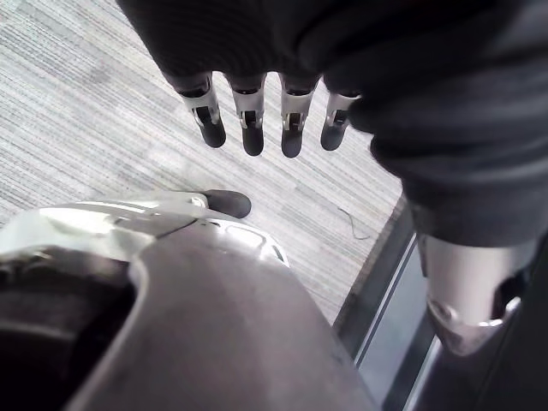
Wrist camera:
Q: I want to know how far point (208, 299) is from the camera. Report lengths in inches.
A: around 3.5 inches
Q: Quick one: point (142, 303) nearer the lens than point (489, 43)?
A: nope
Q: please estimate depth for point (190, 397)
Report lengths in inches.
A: around 2.4 inches
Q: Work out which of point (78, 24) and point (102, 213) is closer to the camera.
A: point (102, 213)
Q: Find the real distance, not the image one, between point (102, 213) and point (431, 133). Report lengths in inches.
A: around 7.0 inches
